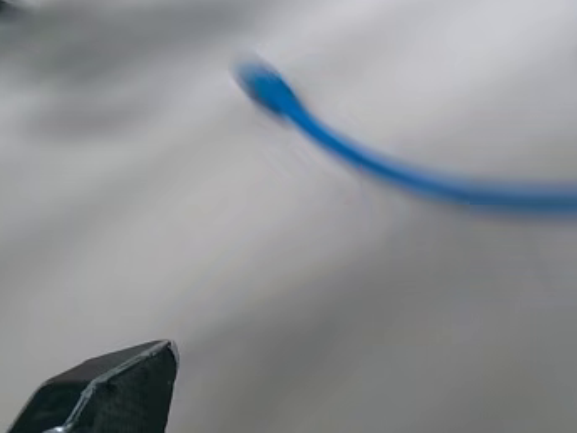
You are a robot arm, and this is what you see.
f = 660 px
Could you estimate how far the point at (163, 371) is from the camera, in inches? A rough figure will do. 4 in.
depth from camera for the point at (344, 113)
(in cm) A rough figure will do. 22 cm.
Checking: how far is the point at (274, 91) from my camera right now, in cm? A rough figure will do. 23 cm.
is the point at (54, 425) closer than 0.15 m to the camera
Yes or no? Yes.
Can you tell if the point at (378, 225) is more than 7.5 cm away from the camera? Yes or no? Yes.
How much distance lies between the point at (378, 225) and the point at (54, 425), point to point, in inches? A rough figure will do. 5 in.
